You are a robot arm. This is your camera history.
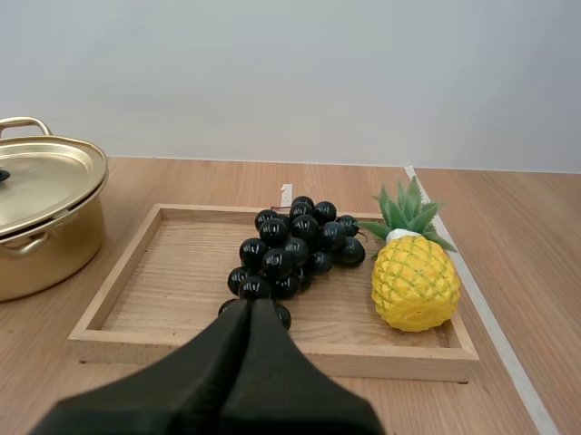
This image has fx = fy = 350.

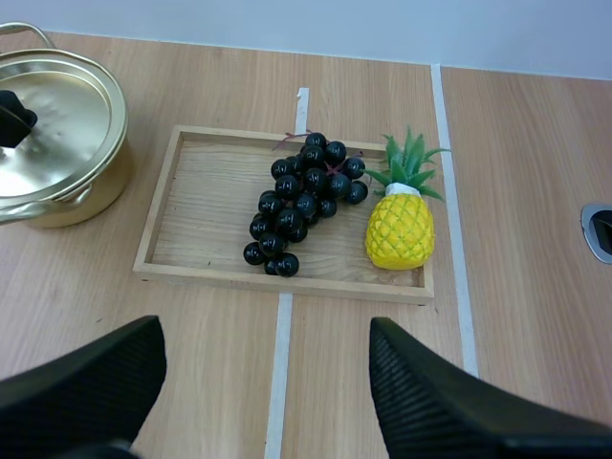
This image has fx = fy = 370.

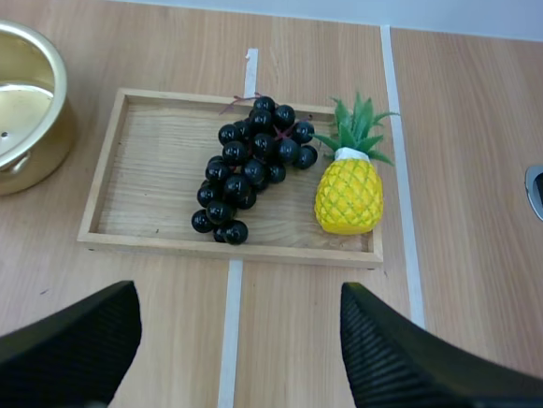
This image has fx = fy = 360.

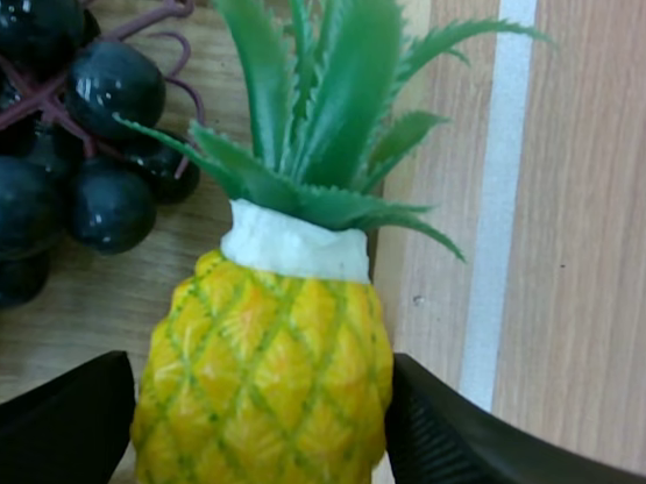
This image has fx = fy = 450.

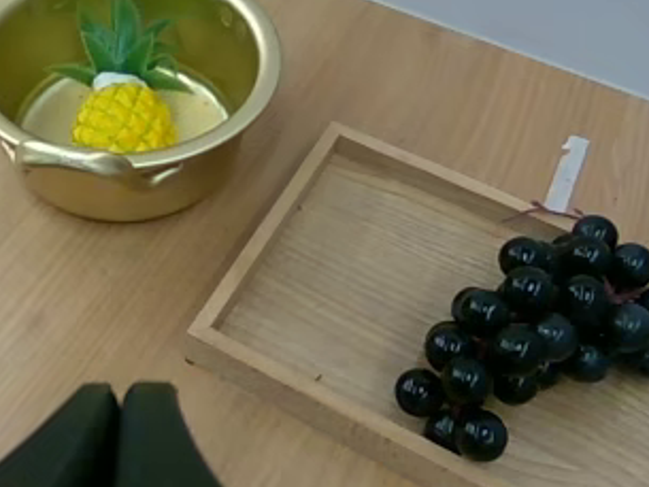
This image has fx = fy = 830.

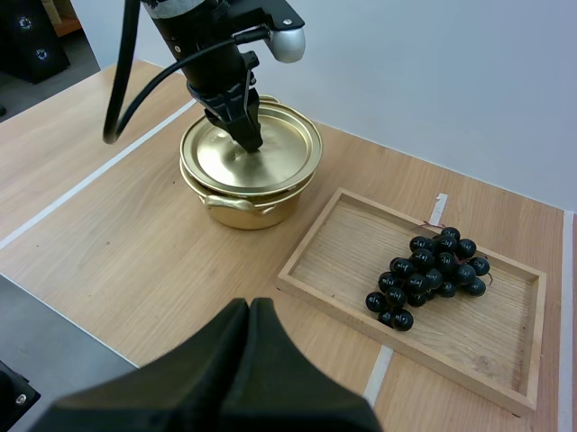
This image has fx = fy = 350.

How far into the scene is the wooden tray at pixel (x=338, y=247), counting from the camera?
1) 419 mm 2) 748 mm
1
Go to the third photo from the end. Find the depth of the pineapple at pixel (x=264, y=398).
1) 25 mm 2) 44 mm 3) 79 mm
3
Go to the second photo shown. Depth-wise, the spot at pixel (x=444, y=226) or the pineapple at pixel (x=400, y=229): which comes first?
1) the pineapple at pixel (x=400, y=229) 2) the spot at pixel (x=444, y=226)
1
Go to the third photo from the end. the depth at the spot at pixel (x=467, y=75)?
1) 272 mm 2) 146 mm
2
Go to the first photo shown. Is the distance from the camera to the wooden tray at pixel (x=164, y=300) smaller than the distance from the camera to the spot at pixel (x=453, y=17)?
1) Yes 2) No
1
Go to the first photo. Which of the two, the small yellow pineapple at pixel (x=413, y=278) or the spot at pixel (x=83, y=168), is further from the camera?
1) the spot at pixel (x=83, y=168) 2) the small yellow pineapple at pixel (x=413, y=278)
1
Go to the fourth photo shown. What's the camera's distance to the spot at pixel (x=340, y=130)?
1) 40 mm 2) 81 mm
2
